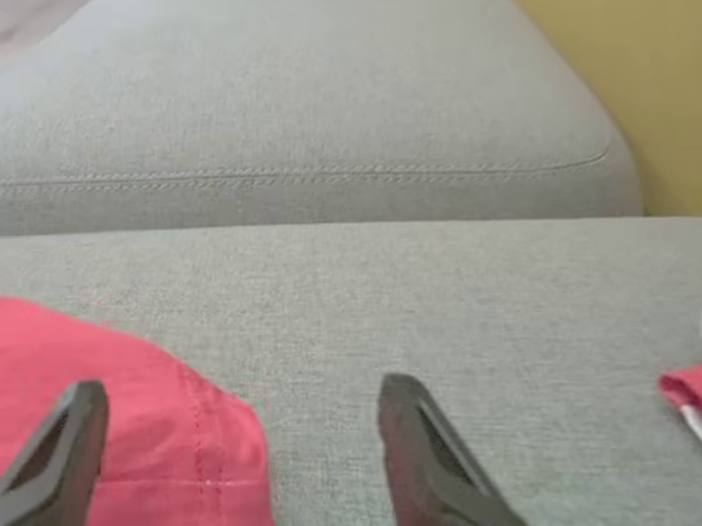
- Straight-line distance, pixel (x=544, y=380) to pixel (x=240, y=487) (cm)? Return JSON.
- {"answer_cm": 10.7}
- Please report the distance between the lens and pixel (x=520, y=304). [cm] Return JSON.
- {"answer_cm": 24.9}
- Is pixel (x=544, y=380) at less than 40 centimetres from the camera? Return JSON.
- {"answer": true}
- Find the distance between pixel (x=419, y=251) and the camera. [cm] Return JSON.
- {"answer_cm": 29.2}
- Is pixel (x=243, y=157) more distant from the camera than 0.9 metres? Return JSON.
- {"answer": false}
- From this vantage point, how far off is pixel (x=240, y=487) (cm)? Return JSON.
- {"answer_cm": 13.8}
